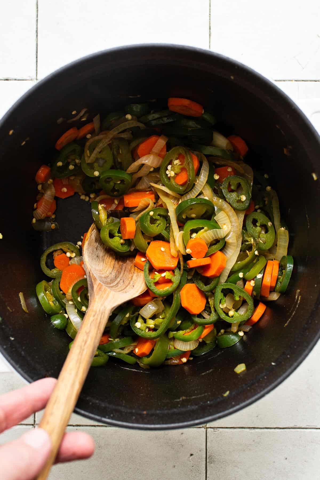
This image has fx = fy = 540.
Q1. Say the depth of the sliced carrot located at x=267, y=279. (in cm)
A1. 43.6

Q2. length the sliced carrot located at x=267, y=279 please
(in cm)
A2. 3.0

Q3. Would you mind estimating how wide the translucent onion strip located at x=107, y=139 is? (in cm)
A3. 0.7

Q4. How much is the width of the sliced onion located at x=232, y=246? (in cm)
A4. 1.2

